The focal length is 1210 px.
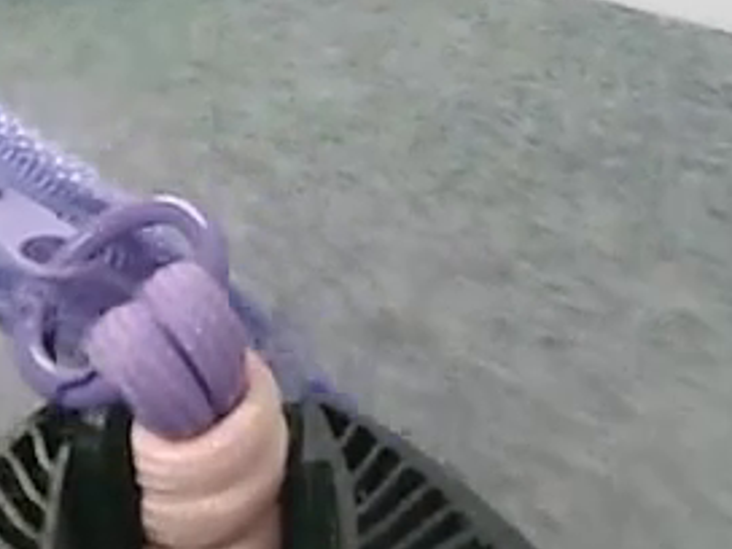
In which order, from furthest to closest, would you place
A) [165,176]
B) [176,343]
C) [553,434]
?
1. [165,176]
2. [553,434]
3. [176,343]

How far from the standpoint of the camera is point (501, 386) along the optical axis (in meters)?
0.35

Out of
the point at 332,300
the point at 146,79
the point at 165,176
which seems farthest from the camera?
the point at 146,79

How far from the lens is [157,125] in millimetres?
449

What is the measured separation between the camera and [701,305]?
37.9 cm

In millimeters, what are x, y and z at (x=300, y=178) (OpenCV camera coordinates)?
(-23, -34, 425)

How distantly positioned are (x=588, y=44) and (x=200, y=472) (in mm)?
405

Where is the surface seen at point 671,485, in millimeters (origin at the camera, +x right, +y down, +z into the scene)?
(80, 55, 329)

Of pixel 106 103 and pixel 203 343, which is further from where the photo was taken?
pixel 106 103

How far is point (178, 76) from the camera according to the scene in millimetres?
472

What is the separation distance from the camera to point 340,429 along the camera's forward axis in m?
0.12

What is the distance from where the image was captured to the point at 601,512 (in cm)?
32.3

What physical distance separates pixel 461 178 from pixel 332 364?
9.9 centimetres

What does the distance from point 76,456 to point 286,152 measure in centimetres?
33.0

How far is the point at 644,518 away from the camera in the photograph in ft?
1.06

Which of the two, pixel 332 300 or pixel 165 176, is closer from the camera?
pixel 332 300

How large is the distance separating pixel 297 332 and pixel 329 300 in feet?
0.06

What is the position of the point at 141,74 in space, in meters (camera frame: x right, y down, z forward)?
(-0.089, -0.080, 0.474)

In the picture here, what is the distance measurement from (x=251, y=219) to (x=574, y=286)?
109 mm

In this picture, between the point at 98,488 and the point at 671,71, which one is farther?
the point at 671,71

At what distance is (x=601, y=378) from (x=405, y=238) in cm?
8.2

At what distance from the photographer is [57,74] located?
475 mm

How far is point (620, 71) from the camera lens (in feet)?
1.55
